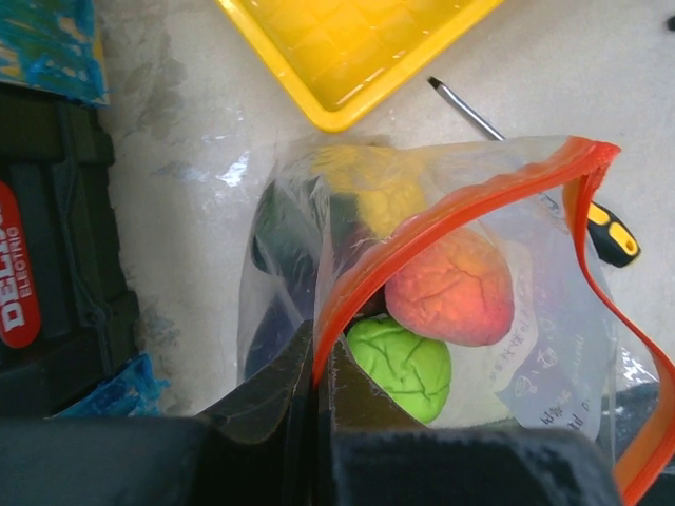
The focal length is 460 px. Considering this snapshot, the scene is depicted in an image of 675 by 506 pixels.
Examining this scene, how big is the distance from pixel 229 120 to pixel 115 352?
7.01 inches

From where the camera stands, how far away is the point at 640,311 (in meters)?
0.36

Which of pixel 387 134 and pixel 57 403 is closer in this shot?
pixel 57 403

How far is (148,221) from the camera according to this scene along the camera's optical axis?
34.8 centimetres

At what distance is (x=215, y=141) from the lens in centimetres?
33.9

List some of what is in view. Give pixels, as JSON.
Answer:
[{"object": "red-orange zipper", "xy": [441, 216]}, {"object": "dark avocado", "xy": [285, 248]}, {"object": "orange-red fruit", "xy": [450, 287]}]

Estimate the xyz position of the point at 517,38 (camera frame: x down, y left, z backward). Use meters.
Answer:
(-0.155, -0.130, -0.325)

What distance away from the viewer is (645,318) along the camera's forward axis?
35.9 cm

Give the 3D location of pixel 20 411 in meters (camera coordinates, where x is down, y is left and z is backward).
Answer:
(0.071, 0.142, -0.204)

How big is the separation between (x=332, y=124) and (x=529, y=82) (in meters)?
0.16

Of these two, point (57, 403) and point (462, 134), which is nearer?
point (57, 403)

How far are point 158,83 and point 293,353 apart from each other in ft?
0.96

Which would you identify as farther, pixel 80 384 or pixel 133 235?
pixel 133 235

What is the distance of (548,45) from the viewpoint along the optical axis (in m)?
0.33

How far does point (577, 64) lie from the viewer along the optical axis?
0.33 m

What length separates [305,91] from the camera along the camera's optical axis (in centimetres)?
27.3

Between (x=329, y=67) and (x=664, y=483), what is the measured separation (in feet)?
1.43

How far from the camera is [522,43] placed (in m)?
0.33
